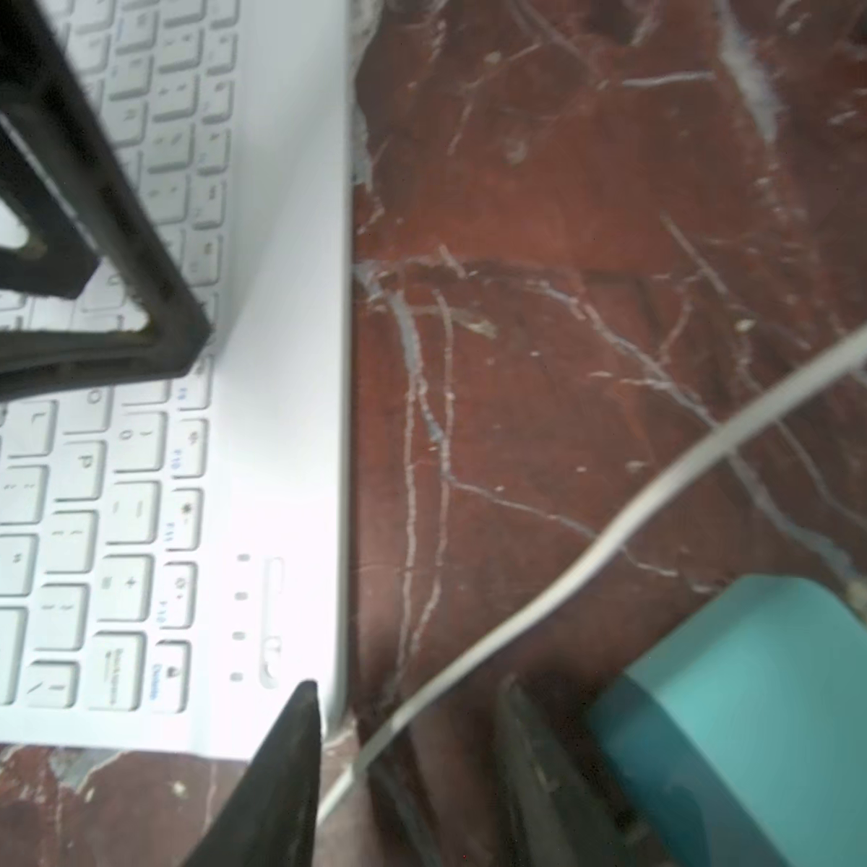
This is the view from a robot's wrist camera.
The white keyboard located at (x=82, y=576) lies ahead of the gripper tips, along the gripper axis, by 0.031 m.
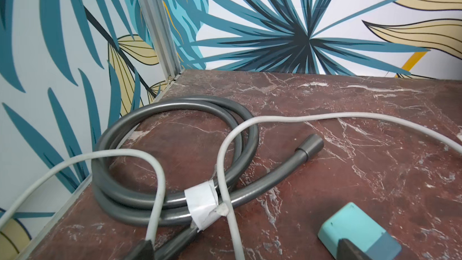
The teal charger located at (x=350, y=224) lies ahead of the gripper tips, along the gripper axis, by 0.048 m.
